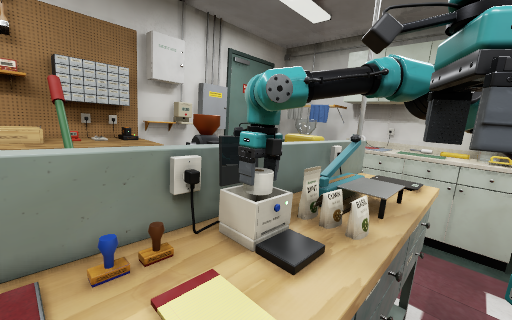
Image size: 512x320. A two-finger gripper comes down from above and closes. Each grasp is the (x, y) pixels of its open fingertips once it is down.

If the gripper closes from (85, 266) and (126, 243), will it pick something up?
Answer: Yes

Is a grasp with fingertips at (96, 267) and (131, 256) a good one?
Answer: No

